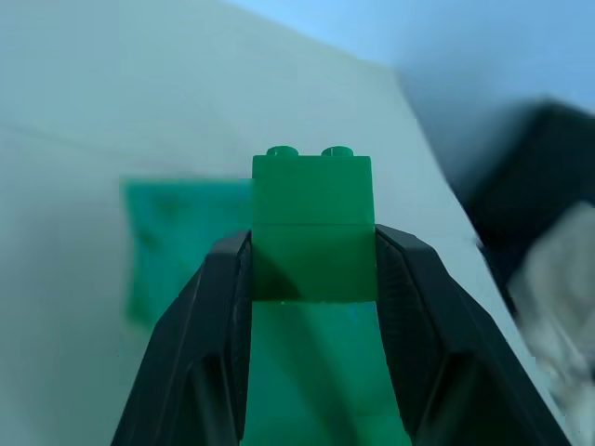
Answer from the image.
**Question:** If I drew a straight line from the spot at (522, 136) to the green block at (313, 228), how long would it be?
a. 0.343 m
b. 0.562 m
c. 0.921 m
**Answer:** c

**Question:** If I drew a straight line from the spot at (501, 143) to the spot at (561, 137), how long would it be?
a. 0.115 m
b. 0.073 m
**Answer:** a

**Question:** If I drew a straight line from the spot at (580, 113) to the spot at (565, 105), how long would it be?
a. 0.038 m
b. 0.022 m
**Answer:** a

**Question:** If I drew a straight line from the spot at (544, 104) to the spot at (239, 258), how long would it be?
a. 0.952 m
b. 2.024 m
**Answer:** a

